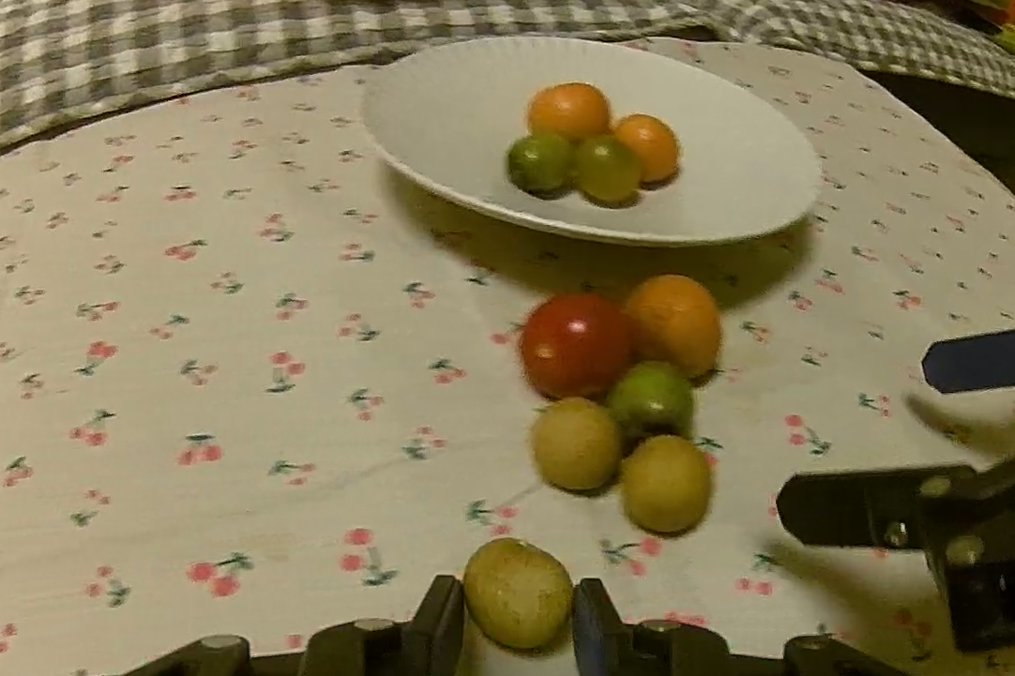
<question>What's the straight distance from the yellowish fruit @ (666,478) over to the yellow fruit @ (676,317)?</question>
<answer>6.0 centimeters</answer>
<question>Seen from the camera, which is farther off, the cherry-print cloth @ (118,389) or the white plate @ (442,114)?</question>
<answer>the white plate</answer>
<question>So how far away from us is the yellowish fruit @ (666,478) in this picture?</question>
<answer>18.9 centimeters</answer>
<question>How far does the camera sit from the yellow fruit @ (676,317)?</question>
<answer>22.1 centimeters</answer>
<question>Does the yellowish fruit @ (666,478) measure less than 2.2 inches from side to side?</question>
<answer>yes</answer>
